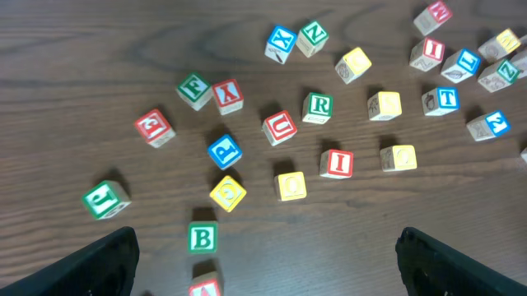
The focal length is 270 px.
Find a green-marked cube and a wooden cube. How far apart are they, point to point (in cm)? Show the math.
Green-marked cube: at (202, 229), depth ≈ 28.6 cm
Wooden cube: at (107, 200), depth ≈ 28.0 cm
Difference across the image ≈ 10.4 cm
Depth difference = 28.6 − 28.0 = 0.6 cm
Straight-line distance = √(difference across the image² + depth difference²) = √(10.4² + 0.6²) = 10.4 cm
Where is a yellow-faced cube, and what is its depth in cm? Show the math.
Position in the image: (227, 193)
Edges: (218, 204), (237, 183)
Size in pixels = √((237 − 218)² + (204 − 183)²) = 28 px
True size ≈ 3.1 cm
Distance = focal length × true size ÷ size in pixels = 270 × 3.1 ÷ 28 = 29.9 cm
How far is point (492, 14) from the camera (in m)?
0.431
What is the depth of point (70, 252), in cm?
29.3
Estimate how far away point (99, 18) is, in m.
0.347
